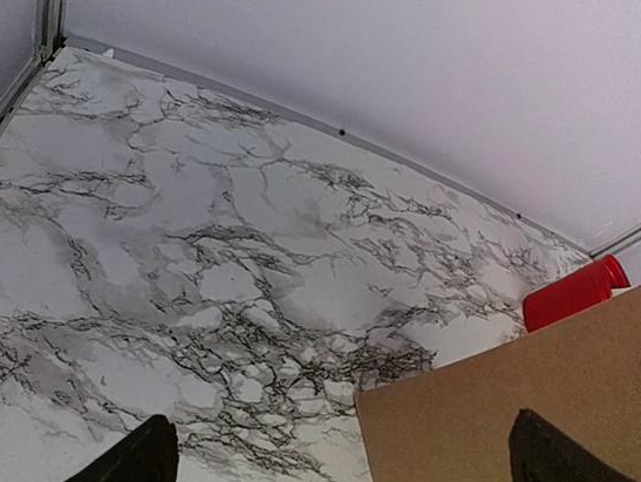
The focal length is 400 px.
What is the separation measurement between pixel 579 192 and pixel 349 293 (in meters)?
0.557

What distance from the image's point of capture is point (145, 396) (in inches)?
10.72

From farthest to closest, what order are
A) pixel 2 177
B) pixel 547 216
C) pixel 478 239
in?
pixel 547 216, pixel 478 239, pixel 2 177

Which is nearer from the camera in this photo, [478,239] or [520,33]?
[520,33]

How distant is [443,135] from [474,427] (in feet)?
1.462

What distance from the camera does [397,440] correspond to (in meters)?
0.295

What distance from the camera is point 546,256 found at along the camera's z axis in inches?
26.66

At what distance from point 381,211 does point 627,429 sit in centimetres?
38.7

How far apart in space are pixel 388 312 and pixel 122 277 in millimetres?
274

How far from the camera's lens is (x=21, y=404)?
220 mm

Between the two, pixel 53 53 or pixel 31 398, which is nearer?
pixel 31 398

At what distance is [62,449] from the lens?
22.1cm

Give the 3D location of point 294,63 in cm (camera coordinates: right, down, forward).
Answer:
(-3.4, -22.5, 47.0)

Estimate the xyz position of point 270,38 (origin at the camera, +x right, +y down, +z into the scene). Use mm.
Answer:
(-64, -246, 437)

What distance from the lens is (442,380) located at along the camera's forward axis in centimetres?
26.5

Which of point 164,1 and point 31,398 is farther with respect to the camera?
point 164,1

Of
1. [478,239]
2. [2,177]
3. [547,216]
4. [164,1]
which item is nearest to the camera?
[2,177]

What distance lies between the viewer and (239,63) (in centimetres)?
47.0

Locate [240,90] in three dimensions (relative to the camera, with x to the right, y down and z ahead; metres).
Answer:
(-0.104, -0.193, 0.480)

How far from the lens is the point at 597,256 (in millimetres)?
840

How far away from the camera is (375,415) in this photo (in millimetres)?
325

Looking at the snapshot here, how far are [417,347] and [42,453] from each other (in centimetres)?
37.8

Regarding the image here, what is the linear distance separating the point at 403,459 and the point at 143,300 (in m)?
0.252
